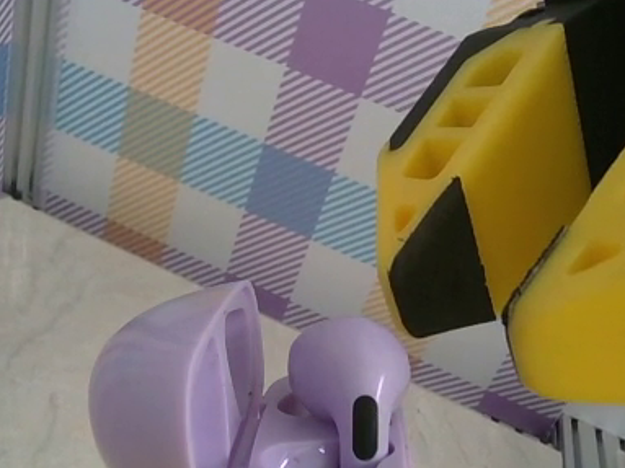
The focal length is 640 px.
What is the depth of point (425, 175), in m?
0.122
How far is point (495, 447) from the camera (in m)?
0.663
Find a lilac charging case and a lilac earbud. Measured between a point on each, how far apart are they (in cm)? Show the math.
Lilac charging case: pixel (190, 436), depth ≈ 6.6 cm
Lilac earbud: pixel (350, 366), depth ≈ 8.0 cm
Difference across the image ≈ 1.8 cm
Depth difference = 8.0 - 6.6 = 1.4 cm
Distance = √(difference across the image² + depth difference²) = √(1.8² + 1.4²) = 2.3 cm
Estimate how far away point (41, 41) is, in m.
0.727
